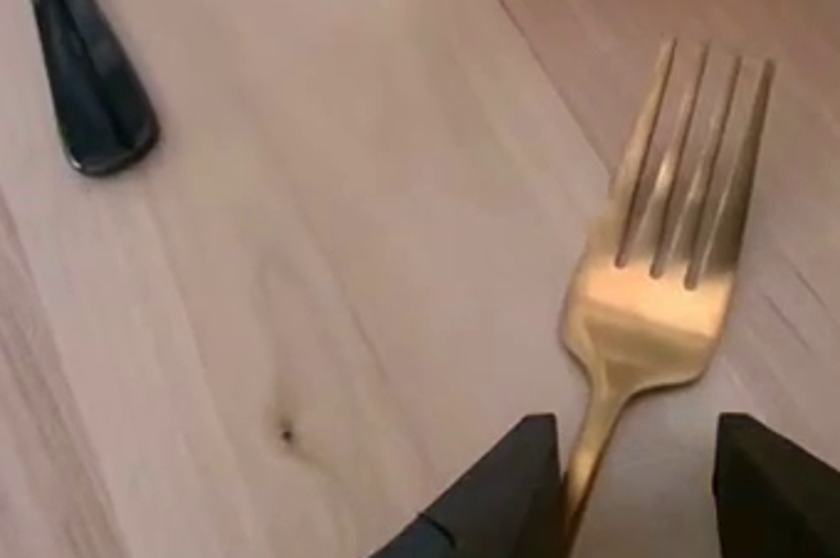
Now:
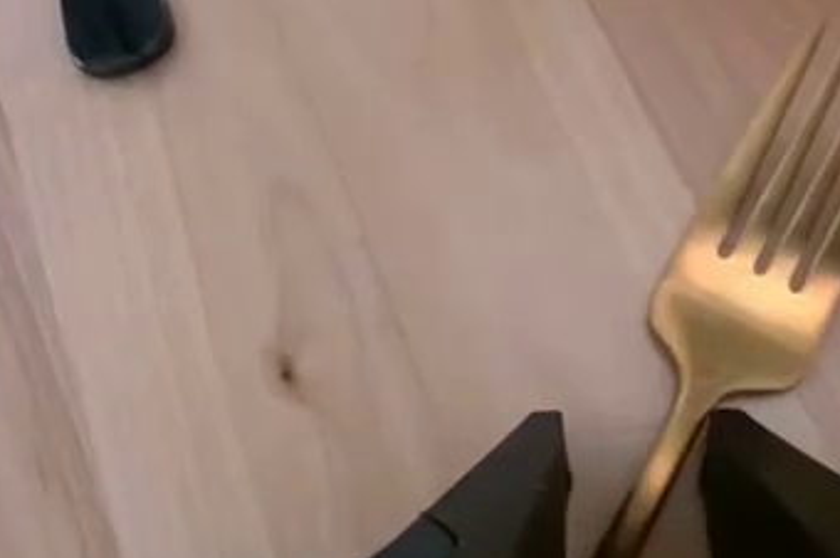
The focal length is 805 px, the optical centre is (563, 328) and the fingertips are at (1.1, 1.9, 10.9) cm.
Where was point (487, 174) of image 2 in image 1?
[453, 226]
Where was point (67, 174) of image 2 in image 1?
[75, 267]
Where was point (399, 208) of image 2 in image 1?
[374, 270]
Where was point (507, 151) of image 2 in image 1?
[469, 203]
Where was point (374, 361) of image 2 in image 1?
[364, 415]
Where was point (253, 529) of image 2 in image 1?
out of view
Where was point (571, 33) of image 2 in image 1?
[520, 83]
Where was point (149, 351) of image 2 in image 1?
[163, 426]
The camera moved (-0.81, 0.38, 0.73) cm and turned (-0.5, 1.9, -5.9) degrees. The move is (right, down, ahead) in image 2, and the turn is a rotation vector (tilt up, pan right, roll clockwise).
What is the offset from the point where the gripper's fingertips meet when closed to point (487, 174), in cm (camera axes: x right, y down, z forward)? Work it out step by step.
Match in image 1: (453, 226)
Lens distortion: small
With the camera's turn undone = (453, 226) rotated by (0.5, -1.9, 5.9) degrees = (437, 206)
Shift in x = 437 - 487 = -50 px
Pixels from centre = 437 - 563 = -126 px
Depth = (focal length * move right - pixels from centre * move ahead) / shift = (805 * (-0.81) - (-126) * 0.73) / (-50) = (-652.05 - (-91.98)) / (-50) = -560.07 / (-50) = 11.2 cm
Right of the camera = (x - centre x) * depth / focal length = (487 - 563) * 11.2 / 805 = -1.1 cm
Down from the camera = (y - centre y) * depth / focal length = (174 - 328) * 11.2 / 805 = -2.1 cm
From the fingertips = (right, down, depth) - fingertips = (-1.1, -2.1, 11.2) - (1.1, 1.9, 10.9) = (-2.2, -4.0, 0.3) cm
Between the fingers? no
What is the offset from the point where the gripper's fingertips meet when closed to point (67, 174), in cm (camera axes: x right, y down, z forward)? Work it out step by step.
Match in image 1: (75, 267)
Lens distortion: small
With the camera's turn undone = (75, 267) rotated by (0.5, -1.9, 5.9) degrees = (47, 206)
Shift in y = 206 - 174 = 32 px
Pixels from centre = 206 - 328 = -122 px
Depth = (focal length * move down - pixels from centre * move ahead) / shift = (805 * 0.38 - (-122) * 0.73) / 32 = (305.9 - (-89.06)) / 32 = 394.96 / 32 = 12.3 cm
Right of the camera = (x - centre x) * depth / focal length = (67 - 563) * 12.3 / 805 = -7.6 cm
Down from the camera = (y - centre y) * depth / focal length = (174 - 328) * 12.3 / 805 = -2.4 cm
From the fingertips = (right, down, depth) - fingertips = (-7.6, -2.4, 12.3) - (1.1, 1.9, 10.9) = (-8.7, -4.3, 1.4) cm
Between the fingers? no
